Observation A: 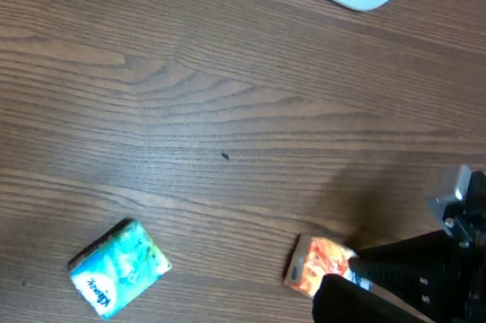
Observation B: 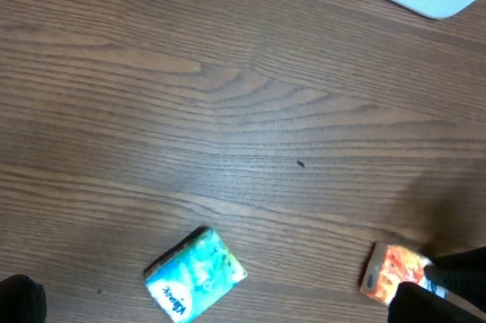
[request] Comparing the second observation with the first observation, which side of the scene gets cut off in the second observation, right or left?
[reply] right
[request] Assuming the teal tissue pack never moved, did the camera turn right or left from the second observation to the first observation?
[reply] right
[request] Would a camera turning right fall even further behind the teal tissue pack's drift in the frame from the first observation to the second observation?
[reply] no
